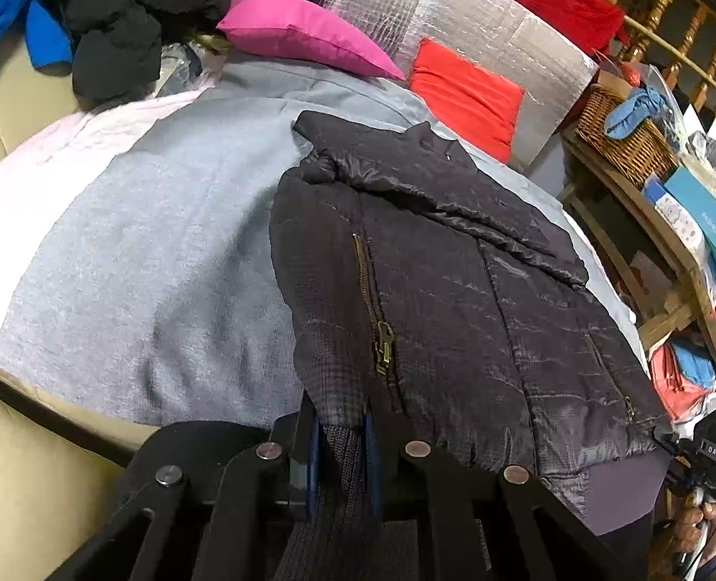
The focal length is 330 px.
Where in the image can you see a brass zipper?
(383, 349)

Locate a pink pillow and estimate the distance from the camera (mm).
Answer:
(307,33), 459 mm

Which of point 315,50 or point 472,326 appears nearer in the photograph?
point 472,326

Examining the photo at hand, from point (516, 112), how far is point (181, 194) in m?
1.138

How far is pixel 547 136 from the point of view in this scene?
3.349 feet

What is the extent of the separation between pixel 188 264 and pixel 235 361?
0.091 meters

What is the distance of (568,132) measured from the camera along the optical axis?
96.5cm

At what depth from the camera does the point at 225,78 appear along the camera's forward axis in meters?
0.517

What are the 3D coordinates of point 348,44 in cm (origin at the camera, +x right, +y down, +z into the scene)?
(-1.0, -49.4, 51.1)

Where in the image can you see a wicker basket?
(630, 152)

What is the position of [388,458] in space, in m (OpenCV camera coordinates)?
(0.008, 0.042, 0.074)

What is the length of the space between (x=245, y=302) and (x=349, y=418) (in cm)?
16.9

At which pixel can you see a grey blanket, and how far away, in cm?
(154, 238), 23.9 cm

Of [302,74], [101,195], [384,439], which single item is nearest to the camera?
[384,439]

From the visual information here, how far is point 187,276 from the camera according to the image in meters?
0.229

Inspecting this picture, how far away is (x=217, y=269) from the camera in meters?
0.241

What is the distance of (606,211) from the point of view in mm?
1043

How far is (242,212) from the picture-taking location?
286 millimetres

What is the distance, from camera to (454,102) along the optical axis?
0.863 meters

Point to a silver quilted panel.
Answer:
(444, 12)

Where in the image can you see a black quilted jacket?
(444, 270)

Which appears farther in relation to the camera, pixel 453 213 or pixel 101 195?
pixel 453 213

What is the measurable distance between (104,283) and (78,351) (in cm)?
6.1
